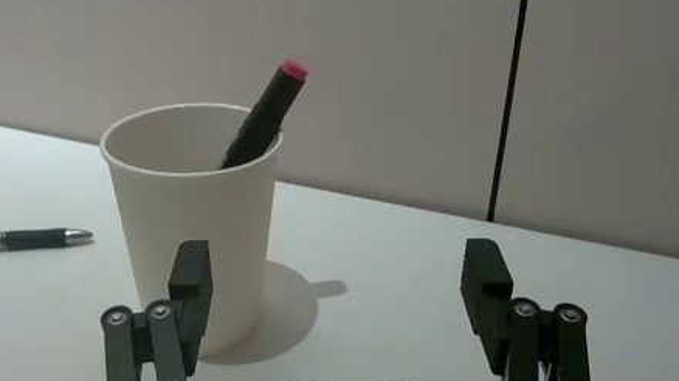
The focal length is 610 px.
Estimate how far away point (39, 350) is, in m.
0.32
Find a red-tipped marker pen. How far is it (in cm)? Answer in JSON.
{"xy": [256, 135], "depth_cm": 29.5}
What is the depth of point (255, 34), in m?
0.46
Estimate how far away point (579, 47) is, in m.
0.38
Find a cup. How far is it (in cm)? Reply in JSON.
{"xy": [163, 152], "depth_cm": 32.7}
